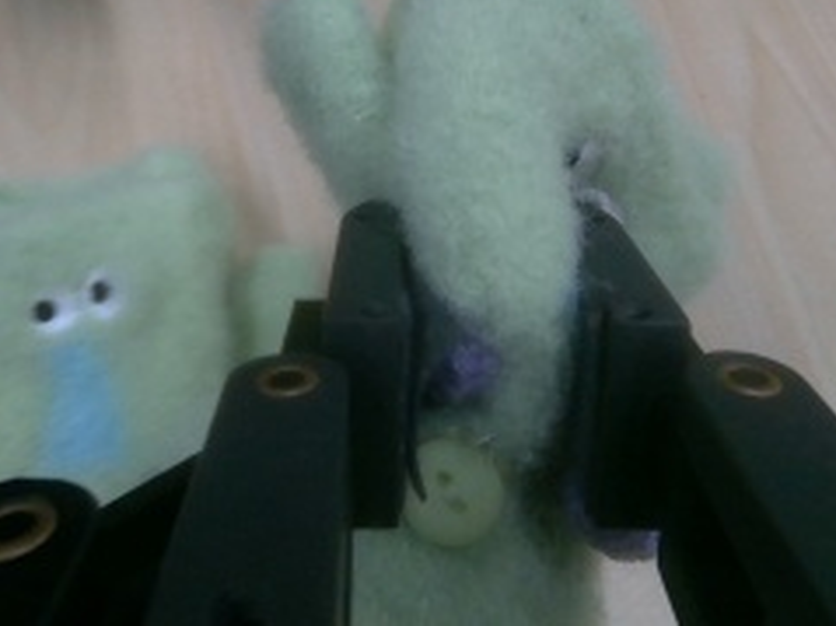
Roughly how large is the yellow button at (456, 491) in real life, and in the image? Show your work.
True size: about 1.1 cm
Opposite edges: (444, 542), (468, 447)
Apparent size = sqrt((468 - 444)^2 + (542 - 447)^2) = 98 px
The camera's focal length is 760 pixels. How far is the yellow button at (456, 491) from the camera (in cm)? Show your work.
Depth = focal length * true size / apparent size = 760 * 1.1 / 98 = 8.5 cm
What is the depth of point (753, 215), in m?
0.200
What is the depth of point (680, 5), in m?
0.224
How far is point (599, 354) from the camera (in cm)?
7.6
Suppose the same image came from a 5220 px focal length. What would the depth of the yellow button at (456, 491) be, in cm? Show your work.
Depth = focal length * true size / apparent size = 5220 * 1.1 / 98 = 58.6 cm
